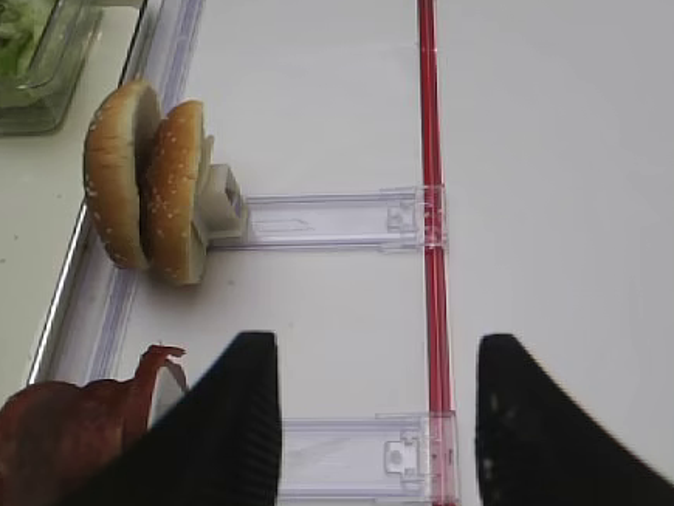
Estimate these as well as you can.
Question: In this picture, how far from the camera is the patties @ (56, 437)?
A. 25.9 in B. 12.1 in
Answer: B

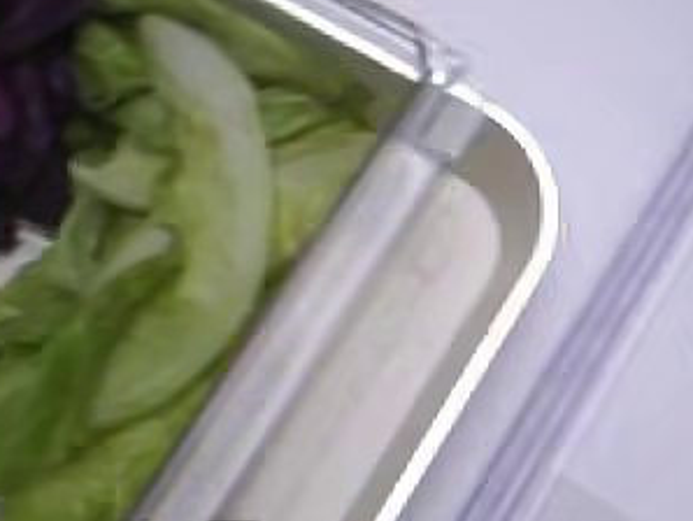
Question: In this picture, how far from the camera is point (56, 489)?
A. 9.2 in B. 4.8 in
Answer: A

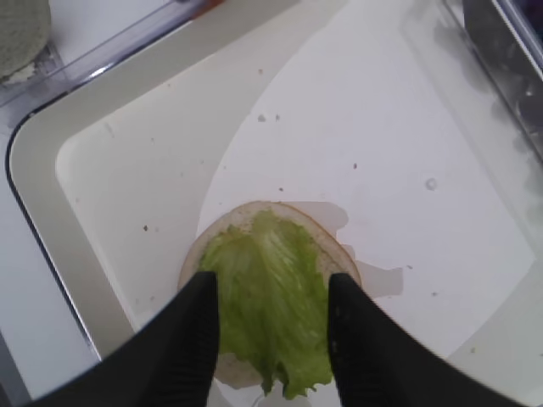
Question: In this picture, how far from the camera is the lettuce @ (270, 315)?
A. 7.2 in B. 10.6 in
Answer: A

